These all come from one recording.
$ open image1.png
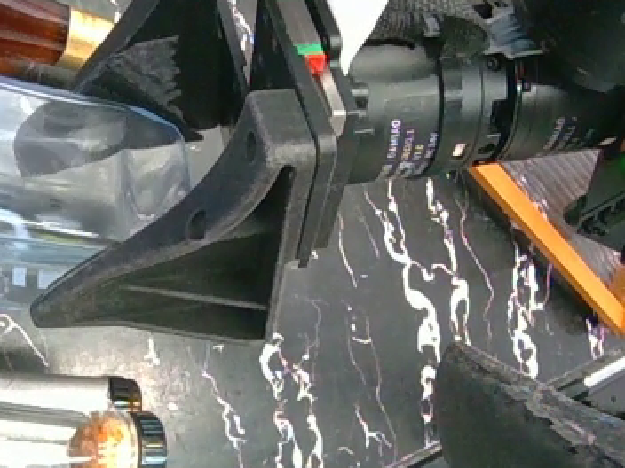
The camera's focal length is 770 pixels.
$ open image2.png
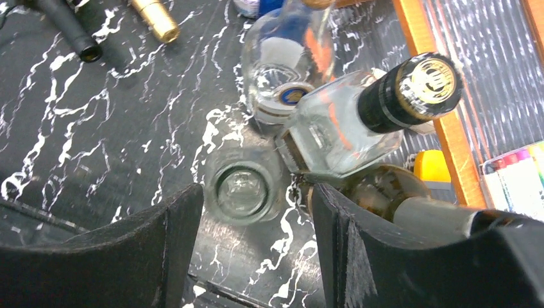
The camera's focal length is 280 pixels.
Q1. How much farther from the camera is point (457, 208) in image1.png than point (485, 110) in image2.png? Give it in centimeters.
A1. 20.4 centimetres.

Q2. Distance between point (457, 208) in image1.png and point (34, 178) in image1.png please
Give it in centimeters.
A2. Around 42.4 centimetres.

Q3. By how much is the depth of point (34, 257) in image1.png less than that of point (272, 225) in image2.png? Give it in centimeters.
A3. 15.0 centimetres.

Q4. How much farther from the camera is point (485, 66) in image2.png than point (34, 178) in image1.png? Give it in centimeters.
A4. 18.2 centimetres.

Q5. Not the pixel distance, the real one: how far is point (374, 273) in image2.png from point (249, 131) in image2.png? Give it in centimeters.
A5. Around 32.9 centimetres.

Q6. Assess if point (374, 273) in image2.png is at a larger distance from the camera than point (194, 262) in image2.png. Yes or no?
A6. No.

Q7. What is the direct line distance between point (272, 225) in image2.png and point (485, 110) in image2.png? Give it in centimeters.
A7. Around 35.1 centimetres.

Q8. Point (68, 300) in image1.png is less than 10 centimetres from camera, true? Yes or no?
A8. No.

